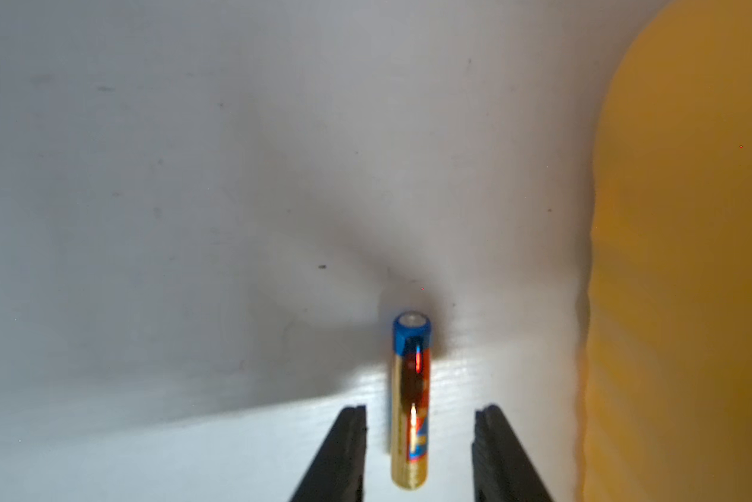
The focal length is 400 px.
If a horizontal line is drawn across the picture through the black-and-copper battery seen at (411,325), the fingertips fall below it.
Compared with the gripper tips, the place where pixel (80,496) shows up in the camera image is lower.
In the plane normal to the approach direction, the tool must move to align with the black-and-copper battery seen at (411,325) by 0.3 centimetres left and 1.7 centimetres up.
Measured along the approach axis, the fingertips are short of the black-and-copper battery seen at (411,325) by 1.2 centimetres.
